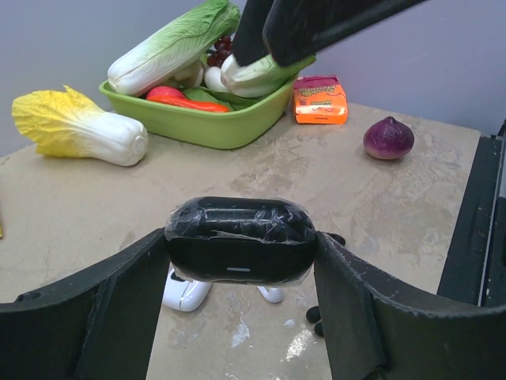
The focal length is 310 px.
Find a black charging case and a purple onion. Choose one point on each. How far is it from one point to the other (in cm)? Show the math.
Black charging case: at (239, 240), depth ≈ 12.6 cm
Purple onion: at (388, 138), depth ≈ 46.7 cm
Offset in the image plane ≈ 23.0 cm
Depth offset = 46.7 - 12.6 = 34.1 cm
Total distance = √(offset in the image plane² + depth offset²) = √(23.0² + 34.1²) = 41.1 cm
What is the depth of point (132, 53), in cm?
55.2
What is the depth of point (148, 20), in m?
0.690
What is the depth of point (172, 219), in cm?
13.2
